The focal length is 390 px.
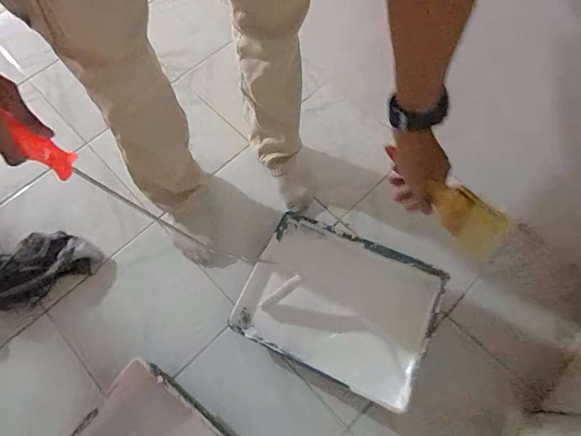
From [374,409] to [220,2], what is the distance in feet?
3.856

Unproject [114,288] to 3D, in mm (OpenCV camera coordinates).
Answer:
(-386, 155, 850)

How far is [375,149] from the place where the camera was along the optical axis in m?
0.933

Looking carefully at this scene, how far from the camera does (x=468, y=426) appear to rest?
73.9 centimetres

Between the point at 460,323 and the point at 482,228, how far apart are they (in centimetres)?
41.5

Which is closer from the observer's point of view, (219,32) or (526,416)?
(526,416)

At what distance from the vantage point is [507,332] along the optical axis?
2.621ft

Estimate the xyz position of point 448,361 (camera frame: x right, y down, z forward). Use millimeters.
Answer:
(320, 291, 795)

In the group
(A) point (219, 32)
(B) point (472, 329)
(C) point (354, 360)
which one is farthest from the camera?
(A) point (219, 32)

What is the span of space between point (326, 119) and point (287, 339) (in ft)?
1.699

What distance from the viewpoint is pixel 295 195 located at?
36.20 inches

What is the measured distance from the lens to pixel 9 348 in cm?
81.5

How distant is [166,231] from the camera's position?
0.891 m

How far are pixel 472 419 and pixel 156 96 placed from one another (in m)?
0.822

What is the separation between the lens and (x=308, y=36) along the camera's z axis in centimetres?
86.0

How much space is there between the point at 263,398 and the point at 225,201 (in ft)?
1.381

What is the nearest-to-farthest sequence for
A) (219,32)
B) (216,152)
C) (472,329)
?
(472,329)
(216,152)
(219,32)

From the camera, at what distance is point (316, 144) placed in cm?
94.6

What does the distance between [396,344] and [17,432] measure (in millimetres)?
758

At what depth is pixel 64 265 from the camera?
0.840m

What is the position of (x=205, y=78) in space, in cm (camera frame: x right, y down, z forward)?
(-23.0, -37.9, 105.4)

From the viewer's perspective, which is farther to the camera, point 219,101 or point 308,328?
point 219,101

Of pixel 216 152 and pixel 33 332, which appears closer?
pixel 33 332
